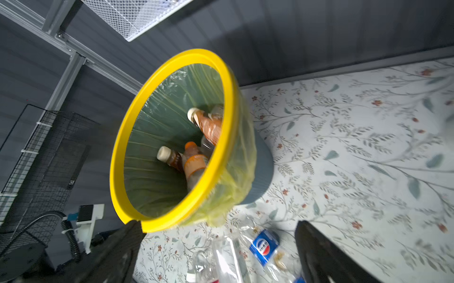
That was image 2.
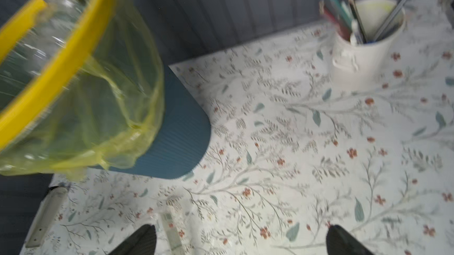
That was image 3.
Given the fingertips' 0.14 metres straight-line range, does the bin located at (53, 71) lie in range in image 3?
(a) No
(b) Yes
a
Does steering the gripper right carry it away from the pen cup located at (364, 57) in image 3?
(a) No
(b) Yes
a
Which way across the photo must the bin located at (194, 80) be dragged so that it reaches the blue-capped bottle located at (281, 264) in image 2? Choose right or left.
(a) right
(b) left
a
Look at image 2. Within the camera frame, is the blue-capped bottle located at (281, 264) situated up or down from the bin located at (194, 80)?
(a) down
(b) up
a
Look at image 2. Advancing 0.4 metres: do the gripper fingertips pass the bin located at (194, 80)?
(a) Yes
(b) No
a
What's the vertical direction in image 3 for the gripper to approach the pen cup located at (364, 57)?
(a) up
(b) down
a
